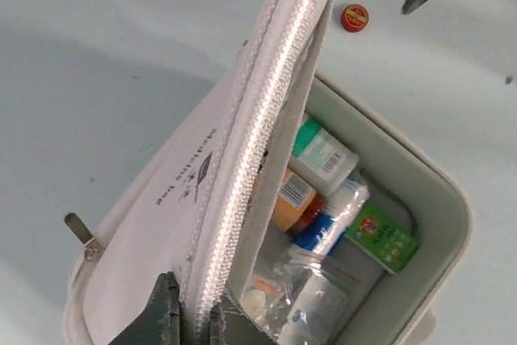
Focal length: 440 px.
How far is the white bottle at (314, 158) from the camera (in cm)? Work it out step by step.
Real span ≈ 4.3 cm
Edges: (300, 176), (332, 137)
Apparent span = √((332 − 300)² + (176 − 137)²) = 50 px
Distance = focal length × real span ÷ apparent span = 440 × 4.3 ÷ 50 = 37.8 cm
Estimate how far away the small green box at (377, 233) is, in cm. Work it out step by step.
Real span ≈ 5.6 cm
Edges: (357, 217), (408, 260)
Apparent span = √((408 − 357)² + (260 − 217)²) = 67 px
Distance = focal length × real span ÷ apparent span = 440 × 5.6 ÷ 67 = 36.8 cm
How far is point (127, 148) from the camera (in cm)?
40.8
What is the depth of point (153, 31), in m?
0.419
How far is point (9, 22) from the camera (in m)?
0.414
